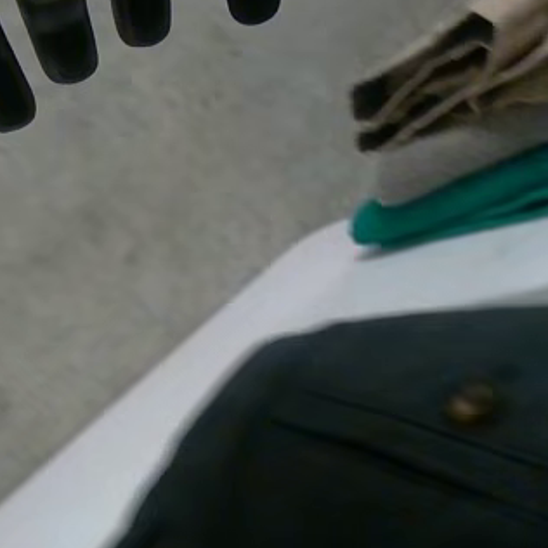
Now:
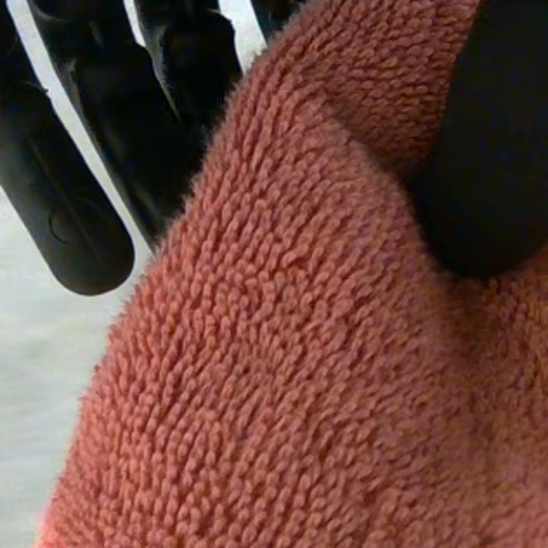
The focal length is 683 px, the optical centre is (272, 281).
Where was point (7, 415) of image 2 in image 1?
out of view
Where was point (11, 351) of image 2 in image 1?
out of view
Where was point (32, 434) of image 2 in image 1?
out of view
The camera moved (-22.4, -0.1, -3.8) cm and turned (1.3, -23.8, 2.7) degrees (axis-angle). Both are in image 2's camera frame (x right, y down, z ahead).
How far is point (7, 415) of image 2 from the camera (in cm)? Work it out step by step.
Match in image 1: out of view, so can't triangulate
Depth ≈ 54.9 cm
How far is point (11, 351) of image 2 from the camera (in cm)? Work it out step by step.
Match in image 1: out of view, so can't triangulate
Depth ≈ 56.2 cm
